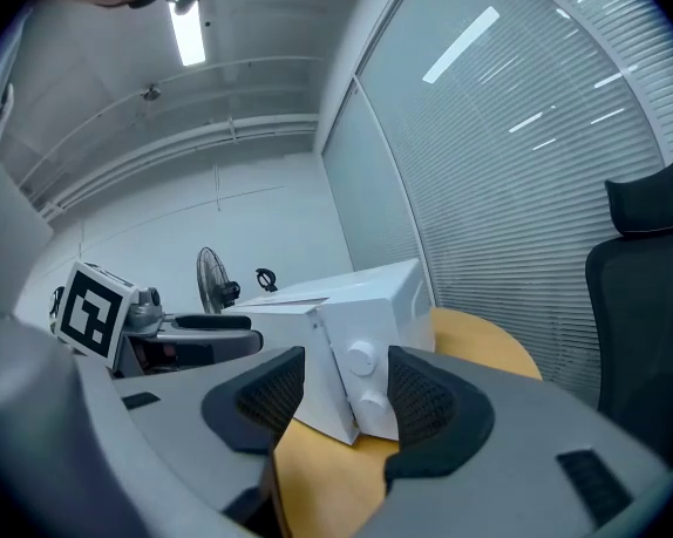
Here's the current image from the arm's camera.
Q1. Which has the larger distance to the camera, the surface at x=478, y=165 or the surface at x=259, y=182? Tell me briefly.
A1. It's the surface at x=259, y=182.

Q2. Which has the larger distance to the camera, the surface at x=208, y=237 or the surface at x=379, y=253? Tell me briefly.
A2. It's the surface at x=208, y=237.

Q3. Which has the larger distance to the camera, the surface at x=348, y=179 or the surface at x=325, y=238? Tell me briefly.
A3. It's the surface at x=325, y=238.

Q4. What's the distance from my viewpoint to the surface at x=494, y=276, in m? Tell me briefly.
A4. Its depth is about 0.59 m.

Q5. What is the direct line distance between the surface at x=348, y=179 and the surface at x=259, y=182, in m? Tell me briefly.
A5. roughly 1.13 m

